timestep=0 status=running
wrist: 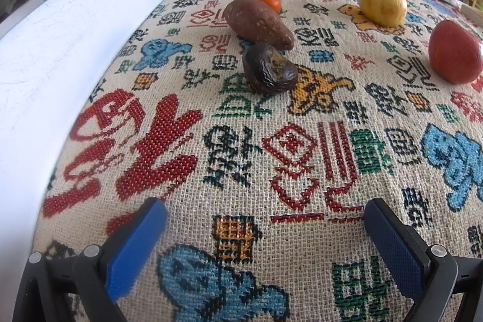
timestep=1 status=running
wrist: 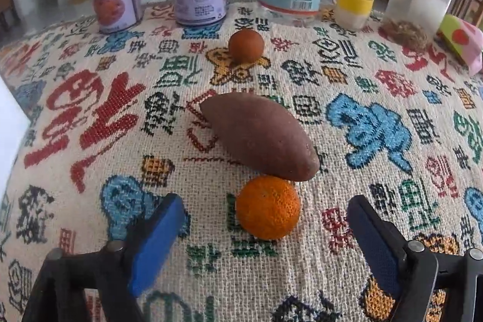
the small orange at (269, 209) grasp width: 31 millimeters
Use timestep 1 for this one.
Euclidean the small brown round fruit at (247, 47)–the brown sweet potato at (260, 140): 102 millimeters
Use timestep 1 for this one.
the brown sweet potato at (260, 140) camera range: 116 millimeters
